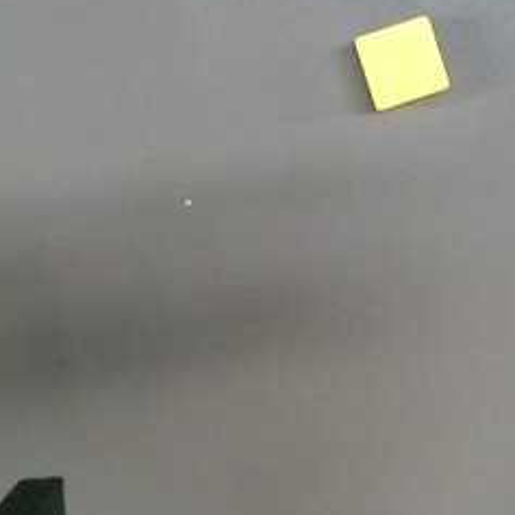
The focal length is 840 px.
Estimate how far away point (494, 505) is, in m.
0.632
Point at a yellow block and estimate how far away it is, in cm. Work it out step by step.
Pixel: (400, 59)
Endpoints: (367, 75), (439, 50)
Size in the image = sqrt((439 - 367)^2 + (75 - 50)^2) = 76 px
True size ≈ 4.8 cm
Depth = focal length * true size / size in the image = 840 * 4.8 / 76 = 53.1 cm
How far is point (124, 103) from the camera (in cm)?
58.6
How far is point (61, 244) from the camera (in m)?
0.605
